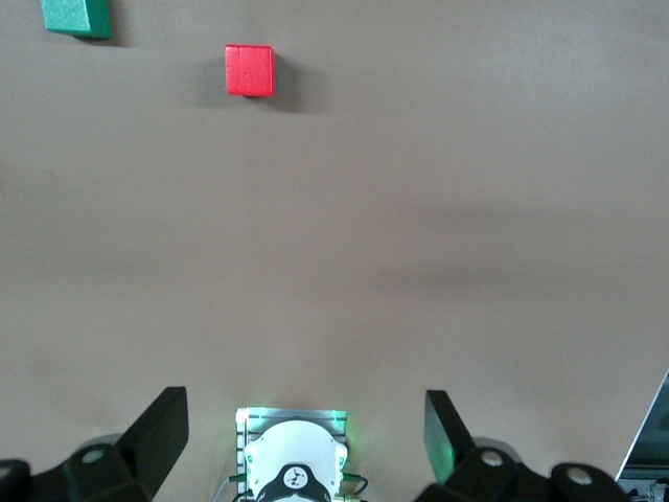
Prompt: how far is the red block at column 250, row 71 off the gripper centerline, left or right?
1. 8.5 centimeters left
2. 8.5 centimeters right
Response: 1

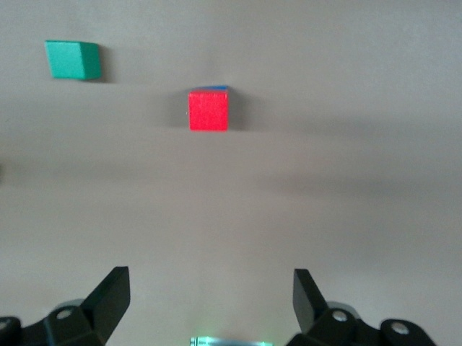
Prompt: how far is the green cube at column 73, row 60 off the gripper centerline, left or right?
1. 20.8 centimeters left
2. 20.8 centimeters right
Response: 1

